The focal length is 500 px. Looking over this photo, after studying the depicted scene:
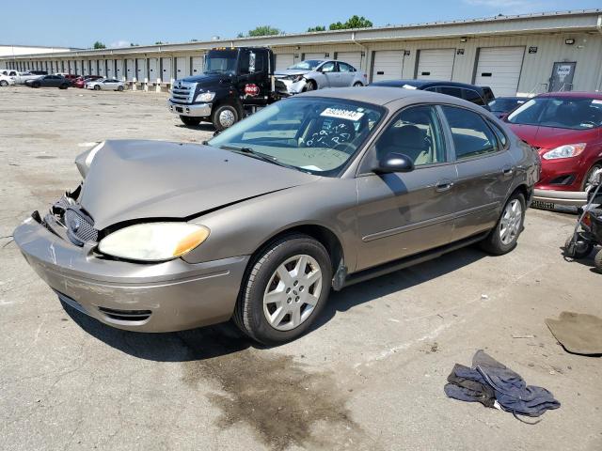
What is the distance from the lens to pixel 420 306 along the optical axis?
3973 millimetres

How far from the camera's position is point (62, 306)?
356 centimetres

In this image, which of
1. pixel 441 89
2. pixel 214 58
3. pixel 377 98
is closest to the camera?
pixel 377 98

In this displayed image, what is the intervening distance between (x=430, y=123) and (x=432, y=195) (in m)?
0.65

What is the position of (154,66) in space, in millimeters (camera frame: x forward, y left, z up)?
(51938, 15188, 16556)

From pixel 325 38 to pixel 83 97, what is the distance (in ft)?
52.2

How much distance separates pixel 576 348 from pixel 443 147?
5.95 ft

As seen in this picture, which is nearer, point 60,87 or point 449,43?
point 449,43

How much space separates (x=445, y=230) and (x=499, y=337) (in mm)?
1024

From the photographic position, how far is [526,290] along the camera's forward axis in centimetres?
444

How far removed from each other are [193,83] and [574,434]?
13.7 m

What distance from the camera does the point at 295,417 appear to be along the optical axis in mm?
2596

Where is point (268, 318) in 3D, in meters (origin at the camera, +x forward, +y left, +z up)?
(3.10, 0.20, -0.57)

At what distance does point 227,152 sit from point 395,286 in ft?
6.02

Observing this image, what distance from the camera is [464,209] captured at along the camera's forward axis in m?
4.36

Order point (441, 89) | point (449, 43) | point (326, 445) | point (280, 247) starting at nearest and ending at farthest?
point (326, 445)
point (280, 247)
point (441, 89)
point (449, 43)

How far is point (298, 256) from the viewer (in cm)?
316

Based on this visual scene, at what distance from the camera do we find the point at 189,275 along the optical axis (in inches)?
106

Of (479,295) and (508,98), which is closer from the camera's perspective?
(479,295)

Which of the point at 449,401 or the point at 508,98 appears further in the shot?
the point at 508,98

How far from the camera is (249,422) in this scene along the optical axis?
254 cm

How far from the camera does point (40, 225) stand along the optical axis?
11.0 ft

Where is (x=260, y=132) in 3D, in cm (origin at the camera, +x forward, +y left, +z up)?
(418, 34, 78)
